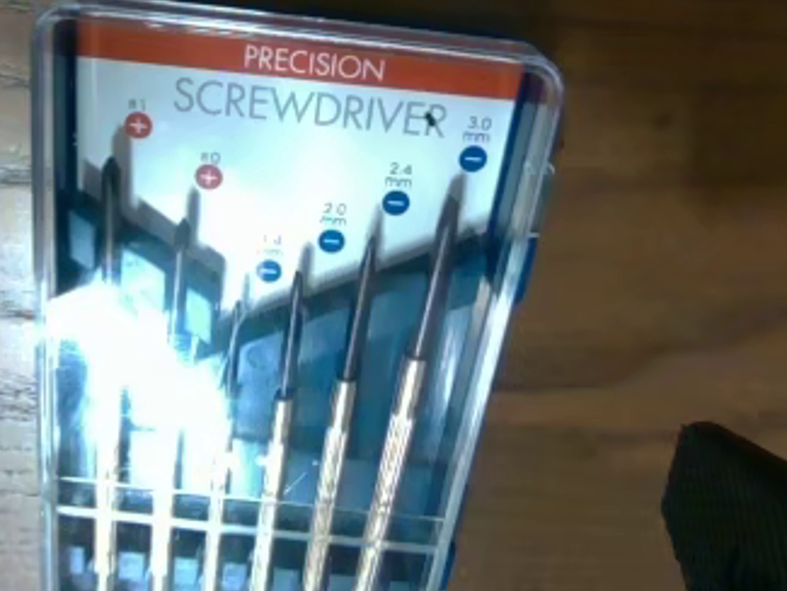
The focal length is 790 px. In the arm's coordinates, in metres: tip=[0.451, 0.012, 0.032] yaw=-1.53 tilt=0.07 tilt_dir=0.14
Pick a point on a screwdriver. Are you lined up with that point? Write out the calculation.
Screwdriver: at (415, 364)
Going straight down, the gripper lands at: (287, 330)
Gap right in the image ≈ 0.021 m
Gap up in the image ≈ -0.005 m
Image right, in the arm's axes = (cos(yaw), sin(yaw)) = (cos(-1.53), sin(-1.53)) = (0.041, -0.999)
Image up, in the arm's axes = (-sin(yaw), cos(yaw)) = (0.999, 0.041)
Move = gap right × image right + gap up × image up = 0.021 × (0.041, -0.999) + (-0.005) × (0.999, 0.041) = (-0.004, -0.021) m
Goal = tip + move = (0.451, 0.012) + (-0.004, -0.021) = (0.447, -0.009) m
Length of the move = √((-0.004)² + (-0.021)²) = 0.021 m
Lined up (within 0.02 m)? 0.021 ≥ 0.02, so no
